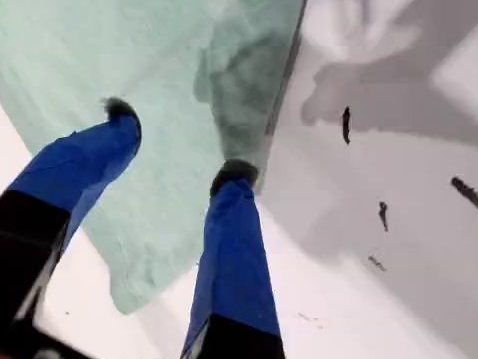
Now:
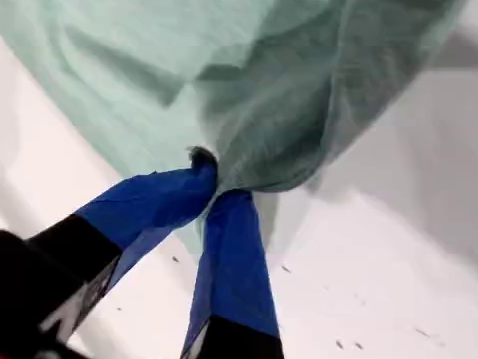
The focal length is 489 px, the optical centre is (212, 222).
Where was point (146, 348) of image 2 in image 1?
[88, 350]
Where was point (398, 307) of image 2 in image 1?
[281, 287]
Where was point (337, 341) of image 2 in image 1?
hidden
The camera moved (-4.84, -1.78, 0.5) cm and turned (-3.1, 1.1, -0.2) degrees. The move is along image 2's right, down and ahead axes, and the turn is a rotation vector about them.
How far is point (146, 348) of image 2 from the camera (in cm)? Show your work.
In image 1: (88, 350)
Lens distortion: small
Corrected for the turn = (88, 350) rotated by (3.1, -1.1, 0.2) degrees = (79, 322)
Disparity in x = 79 − 146 = -67 px
Pixels from centre = 79 − 212 = -133 px
Depth = (focal length × move right − pixels from centre × move ahead) ÷ disparity = (489 × (-4.84) − (-133) × 0.5) ÷ (-67) = (-2366.76 − (-66.5)) ÷ (-67) = -2300.26 ÷ (-67) = 34.3 cm
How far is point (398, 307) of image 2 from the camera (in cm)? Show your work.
In image 1: (281, 287)
Lens distortion: small
Corrected for the turn = (281, 287) rotated by (3.1, -1.1, 0.2) degrees = (271, 260)
Disparity in x = 271 − 398 = -127 px
Pixels from centre = 271 − 212 = 59 px
Depth = (focal length × move right − pixels from centre × move ahead) ÷ disparity = (489 × (-4.84) − 59 × 0.5) ÷ (-127) = (-2366.76 − 29.5) ÷ (-127) = -2396.26 ÷ (-127) = 18.9 cm
